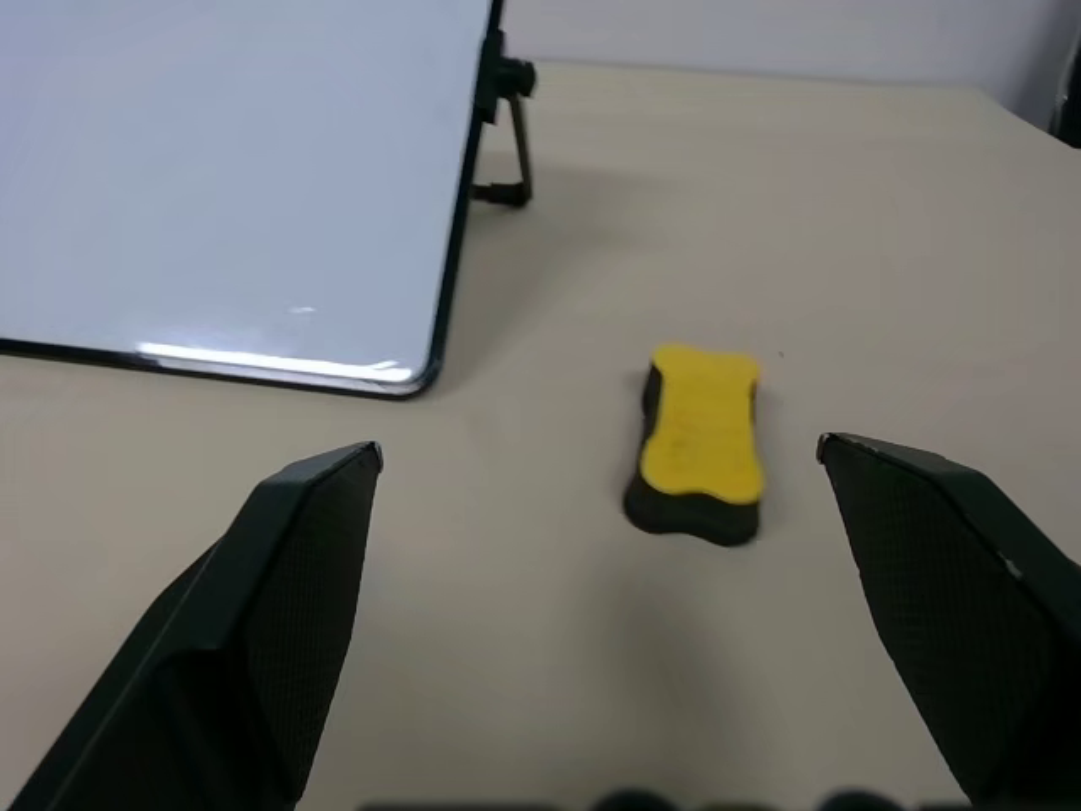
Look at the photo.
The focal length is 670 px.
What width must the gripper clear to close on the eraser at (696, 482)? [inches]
1.3 in.
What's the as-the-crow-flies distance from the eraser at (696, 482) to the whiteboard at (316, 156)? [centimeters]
17.6 cm.
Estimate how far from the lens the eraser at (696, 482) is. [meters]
0.186 m.
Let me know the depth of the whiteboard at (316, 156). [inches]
9.5 in.
